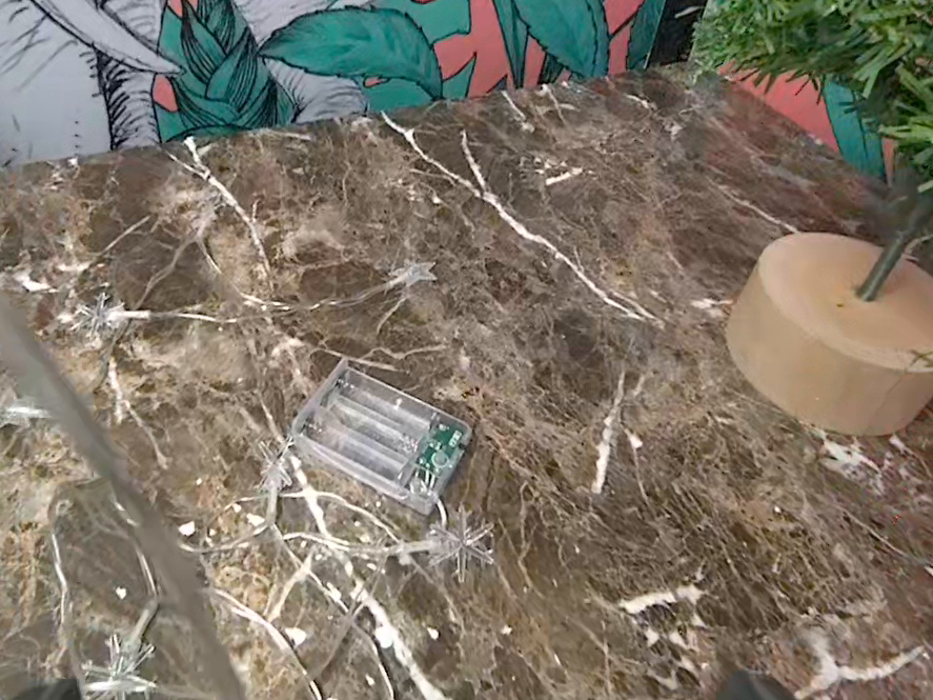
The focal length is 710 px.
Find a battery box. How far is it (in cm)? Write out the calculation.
Location: (385, 447)
Edges: (306, 400), (453, 477)
Apparent size = sqrt((453 - 306)**2 + (477 - 400)**2) = 166 px
Physical size ~ 8.2 cm
Distance = focal length * physical size / apparent size = 710 * 8.2 / 166 = 35.1 cm
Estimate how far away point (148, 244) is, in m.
0.46
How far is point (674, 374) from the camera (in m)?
0.41
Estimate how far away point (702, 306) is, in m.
0.45
